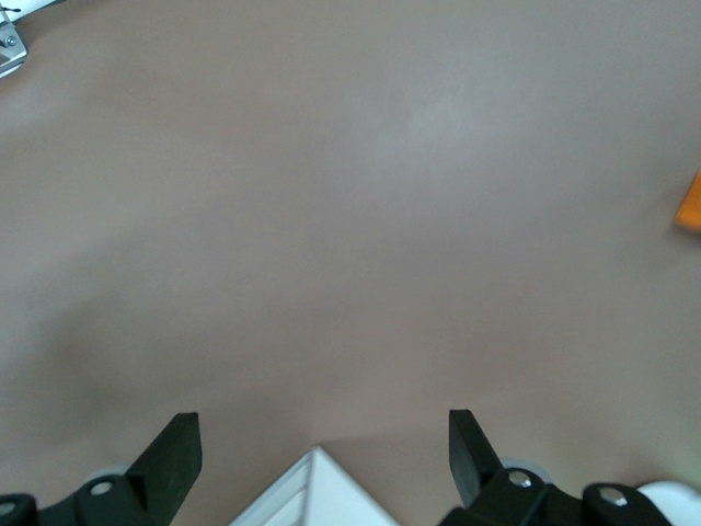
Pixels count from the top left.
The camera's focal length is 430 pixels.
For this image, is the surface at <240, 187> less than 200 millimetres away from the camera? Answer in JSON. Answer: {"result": false}
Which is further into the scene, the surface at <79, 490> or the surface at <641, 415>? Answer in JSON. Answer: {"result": "surface at <641, 415>"}
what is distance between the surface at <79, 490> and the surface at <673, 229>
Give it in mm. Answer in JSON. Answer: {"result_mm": 689}
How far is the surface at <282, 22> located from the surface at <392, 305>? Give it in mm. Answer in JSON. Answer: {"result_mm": 391}
